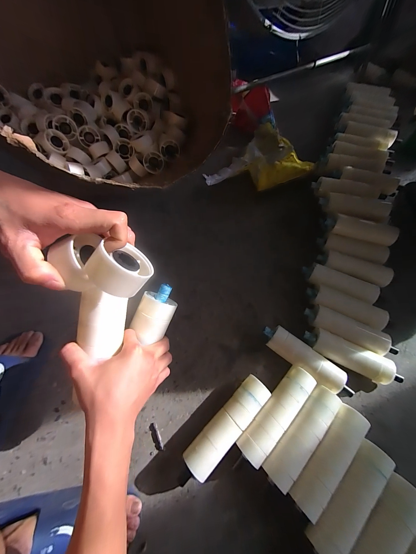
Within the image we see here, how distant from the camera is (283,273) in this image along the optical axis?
0.61 meters

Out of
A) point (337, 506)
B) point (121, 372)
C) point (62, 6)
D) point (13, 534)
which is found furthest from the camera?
point (62, 6)

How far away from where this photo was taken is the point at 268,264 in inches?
25.00

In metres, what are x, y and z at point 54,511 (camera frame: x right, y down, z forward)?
(-0.266, 0.408, 0.372)

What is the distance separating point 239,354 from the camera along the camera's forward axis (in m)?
0.54

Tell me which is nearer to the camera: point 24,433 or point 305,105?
point 24,433

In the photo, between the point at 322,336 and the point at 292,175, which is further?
the point at 292,175

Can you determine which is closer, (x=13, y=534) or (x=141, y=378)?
(x=141, y=378)

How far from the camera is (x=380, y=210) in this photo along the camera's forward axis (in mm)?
637

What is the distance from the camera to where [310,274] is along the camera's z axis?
23.54 inches

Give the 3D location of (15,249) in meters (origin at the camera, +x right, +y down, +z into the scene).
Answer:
(-0.169, -0.025, 0.187)

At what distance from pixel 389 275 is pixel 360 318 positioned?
0.18 m

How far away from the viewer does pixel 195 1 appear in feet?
1.62

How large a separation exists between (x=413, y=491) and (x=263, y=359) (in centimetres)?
34.2

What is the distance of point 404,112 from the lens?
0.89 meters

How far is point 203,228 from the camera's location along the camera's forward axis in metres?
0.72

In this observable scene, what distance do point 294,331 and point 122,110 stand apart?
33.14 inches

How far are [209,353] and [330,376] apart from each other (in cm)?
28.2

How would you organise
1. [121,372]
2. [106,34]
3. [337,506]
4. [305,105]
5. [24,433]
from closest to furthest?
[121,372]
[337,506]
[24,433]
[106,34]
[305,105]

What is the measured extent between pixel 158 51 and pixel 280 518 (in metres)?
1.22

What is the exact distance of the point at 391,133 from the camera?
2.587ft

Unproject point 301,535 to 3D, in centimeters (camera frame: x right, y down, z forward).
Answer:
(17.1, 47.2, 38.5)

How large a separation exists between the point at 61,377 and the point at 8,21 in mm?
934
